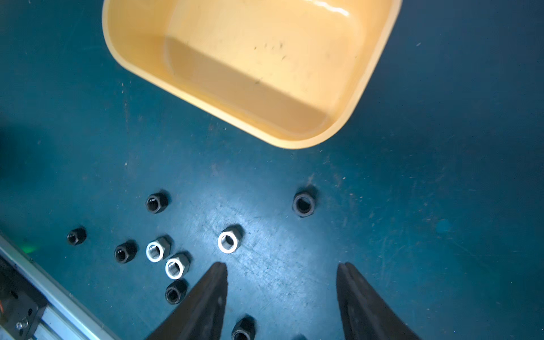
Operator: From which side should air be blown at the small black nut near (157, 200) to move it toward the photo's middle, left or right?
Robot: Left
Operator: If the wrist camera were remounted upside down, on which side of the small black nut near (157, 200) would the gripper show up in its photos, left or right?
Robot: Left
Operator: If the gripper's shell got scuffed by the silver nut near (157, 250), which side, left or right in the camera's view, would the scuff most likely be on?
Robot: Left
